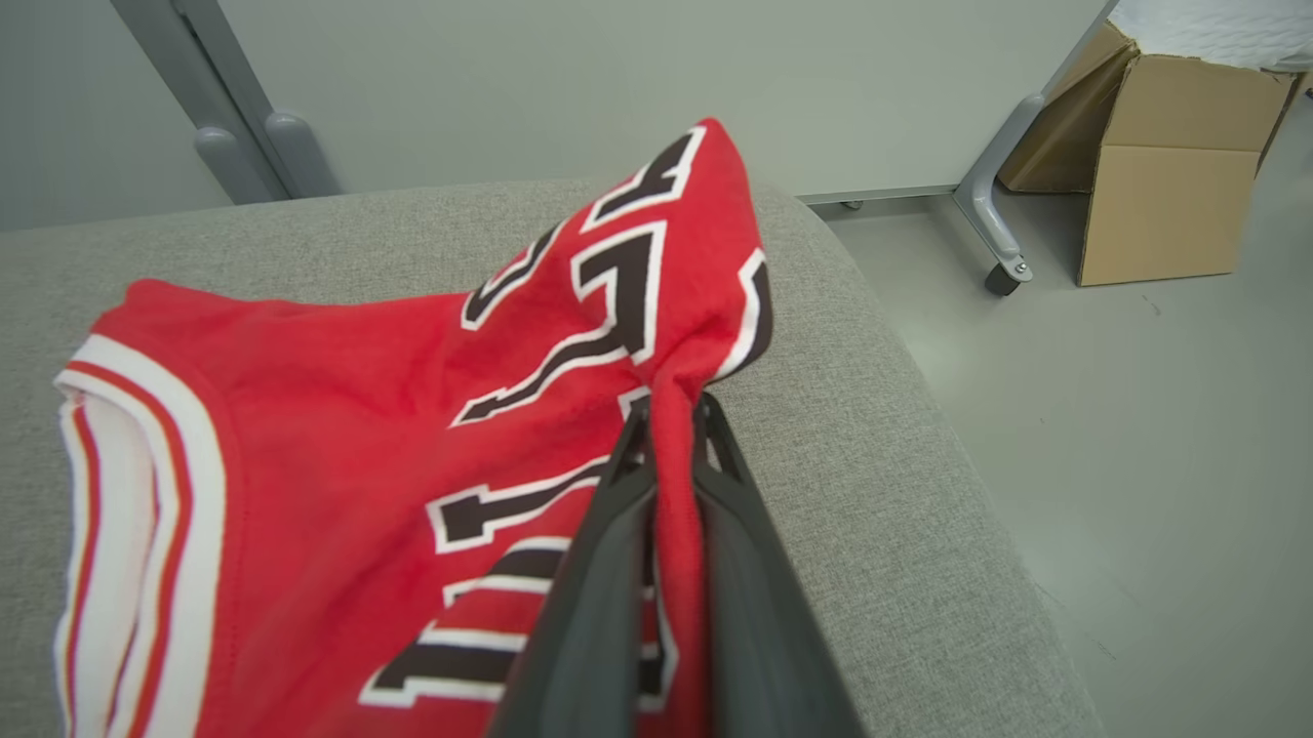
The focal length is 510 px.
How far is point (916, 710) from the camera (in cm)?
17.7
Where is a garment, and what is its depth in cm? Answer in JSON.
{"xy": [340, 457], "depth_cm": 17.9}
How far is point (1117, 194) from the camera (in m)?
0.832
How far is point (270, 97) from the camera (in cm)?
43.3
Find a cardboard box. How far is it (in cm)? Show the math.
Location: (1151, 136)
Edges: (1096, 284), (1171, 56)
Size in pixels = √((1171 - 1096)² + (284 - 56)²) = 240 px
Physical size ≈ 36.3 cm
Distance from the camera = focal length × physical size / size in pixels = 510 × 36.3 / 240 = 77.1 cm
